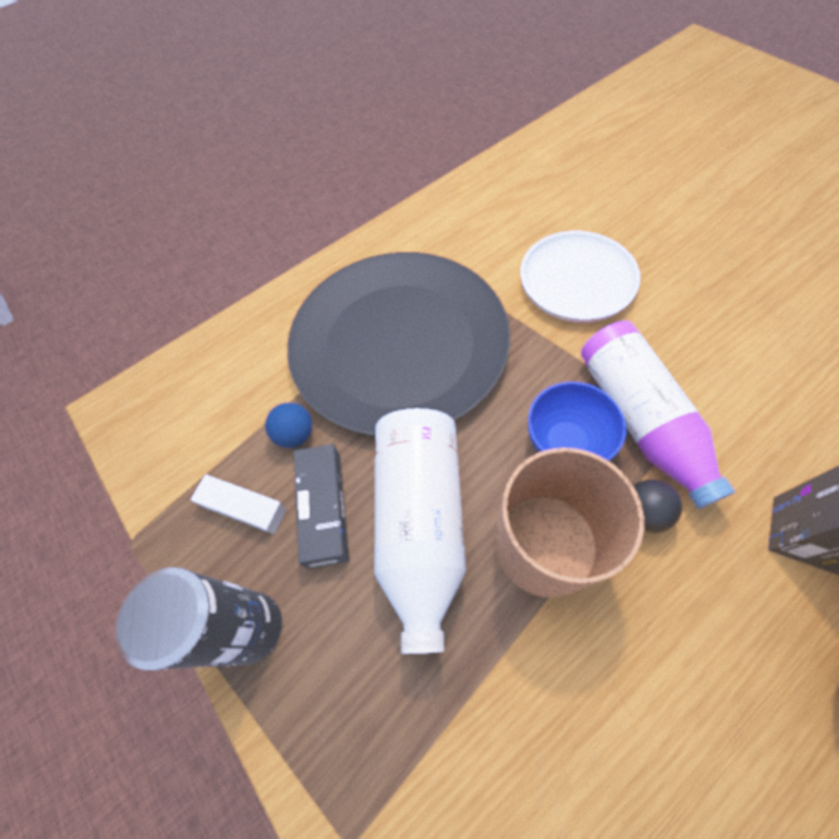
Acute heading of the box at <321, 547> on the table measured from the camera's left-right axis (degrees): 81 deg
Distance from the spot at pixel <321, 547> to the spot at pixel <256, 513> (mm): 68 mm
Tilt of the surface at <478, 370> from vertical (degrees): 69 deg
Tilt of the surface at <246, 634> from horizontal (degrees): 90 deg
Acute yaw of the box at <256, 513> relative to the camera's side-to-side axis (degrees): 20 deg
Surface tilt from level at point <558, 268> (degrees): 0 deg
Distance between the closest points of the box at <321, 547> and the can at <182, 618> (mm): 35 mm
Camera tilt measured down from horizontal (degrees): 63 deg
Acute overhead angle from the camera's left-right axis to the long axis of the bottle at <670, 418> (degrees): 70 deg
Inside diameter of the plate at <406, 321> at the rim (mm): 223 mm
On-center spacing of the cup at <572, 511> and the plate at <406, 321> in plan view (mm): 244 mm
